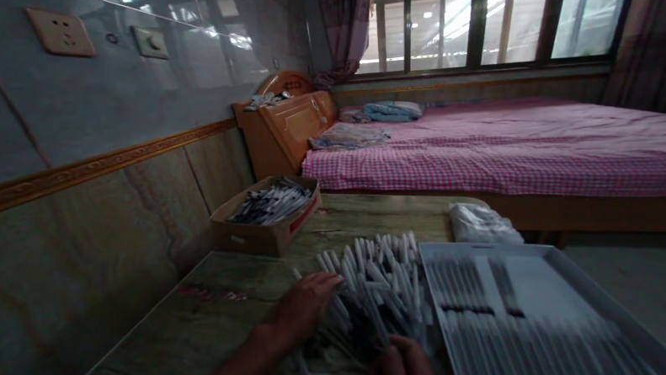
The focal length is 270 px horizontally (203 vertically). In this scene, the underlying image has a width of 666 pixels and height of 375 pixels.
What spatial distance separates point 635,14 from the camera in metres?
1.664

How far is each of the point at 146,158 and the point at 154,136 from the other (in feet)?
0.260

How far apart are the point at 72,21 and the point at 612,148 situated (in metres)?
1.669

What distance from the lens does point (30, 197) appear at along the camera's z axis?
0.442 metres

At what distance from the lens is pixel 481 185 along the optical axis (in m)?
0.986

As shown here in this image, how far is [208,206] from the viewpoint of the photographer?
90.1 cm

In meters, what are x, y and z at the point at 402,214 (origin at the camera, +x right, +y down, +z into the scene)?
(0.190, 0.093, 0.755)

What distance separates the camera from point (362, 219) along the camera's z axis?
752 mm

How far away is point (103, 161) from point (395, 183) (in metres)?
0.858

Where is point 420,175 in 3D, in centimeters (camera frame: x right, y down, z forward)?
(33.2, -6.3, 101.1)

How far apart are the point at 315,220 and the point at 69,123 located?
594 mm

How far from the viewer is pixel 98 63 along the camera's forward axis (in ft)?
1.572

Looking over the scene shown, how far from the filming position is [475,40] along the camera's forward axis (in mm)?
2064

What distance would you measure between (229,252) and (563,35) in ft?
16.620

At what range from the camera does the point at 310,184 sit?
78.0 cm

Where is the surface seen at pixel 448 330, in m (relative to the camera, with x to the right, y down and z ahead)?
(0.167, 0.266, 0.446)

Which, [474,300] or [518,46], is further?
[518,46]

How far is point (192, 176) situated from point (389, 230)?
607mm

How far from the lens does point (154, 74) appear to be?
0.621 m
